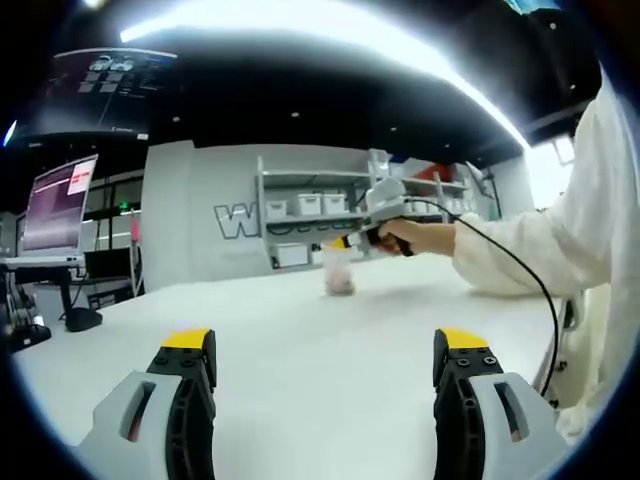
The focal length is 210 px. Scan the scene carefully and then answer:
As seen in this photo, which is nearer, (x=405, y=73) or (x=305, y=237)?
(x=405, y=73)

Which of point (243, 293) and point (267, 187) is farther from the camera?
point (267, 187)

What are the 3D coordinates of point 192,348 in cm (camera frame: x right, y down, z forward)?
(-6.3, 5.1, 7.8)

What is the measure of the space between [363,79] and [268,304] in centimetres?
352.7

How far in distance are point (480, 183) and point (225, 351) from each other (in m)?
2.31

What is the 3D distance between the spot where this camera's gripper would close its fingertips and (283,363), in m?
0.09

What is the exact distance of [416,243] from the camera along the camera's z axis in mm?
360

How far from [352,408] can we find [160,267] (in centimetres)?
390.0

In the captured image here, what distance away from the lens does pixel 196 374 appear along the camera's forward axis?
6.0 cm

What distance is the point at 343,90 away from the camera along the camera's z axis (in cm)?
284.4

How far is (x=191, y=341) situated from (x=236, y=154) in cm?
432.3

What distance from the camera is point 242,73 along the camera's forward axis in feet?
7.11

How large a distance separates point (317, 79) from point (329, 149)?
194.2 centimetres

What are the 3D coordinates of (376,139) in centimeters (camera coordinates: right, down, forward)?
(117.6, -230.3, 426.3)

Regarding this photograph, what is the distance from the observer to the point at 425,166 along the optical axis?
194.45 inches

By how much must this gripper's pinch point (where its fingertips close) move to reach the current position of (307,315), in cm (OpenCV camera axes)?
(-2.5, 7.1, 21.5)

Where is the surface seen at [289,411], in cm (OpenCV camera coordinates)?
(-2.3, 11.1, 10.6)

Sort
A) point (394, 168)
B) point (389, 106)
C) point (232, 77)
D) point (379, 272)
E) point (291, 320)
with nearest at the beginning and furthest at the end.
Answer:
1. point (291, 320)
2. point (379, 272)
3. point (232, 77)
4. point (389, 106)
5. point (394, 168)

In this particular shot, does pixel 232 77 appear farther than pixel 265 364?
Yes

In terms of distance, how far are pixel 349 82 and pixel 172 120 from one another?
3109 millimetres

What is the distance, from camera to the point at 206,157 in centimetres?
341.4

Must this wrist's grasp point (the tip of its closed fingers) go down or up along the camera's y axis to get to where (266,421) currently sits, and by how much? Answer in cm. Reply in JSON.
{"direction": "down", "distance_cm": 6.2}

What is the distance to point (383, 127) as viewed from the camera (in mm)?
3839

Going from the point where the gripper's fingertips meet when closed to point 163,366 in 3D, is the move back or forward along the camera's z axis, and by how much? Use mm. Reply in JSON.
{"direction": "back", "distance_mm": 66}

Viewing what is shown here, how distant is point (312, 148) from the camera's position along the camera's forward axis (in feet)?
14.12

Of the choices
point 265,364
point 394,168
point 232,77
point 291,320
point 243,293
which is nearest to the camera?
point 265,364

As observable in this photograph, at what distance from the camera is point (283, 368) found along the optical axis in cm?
16.8
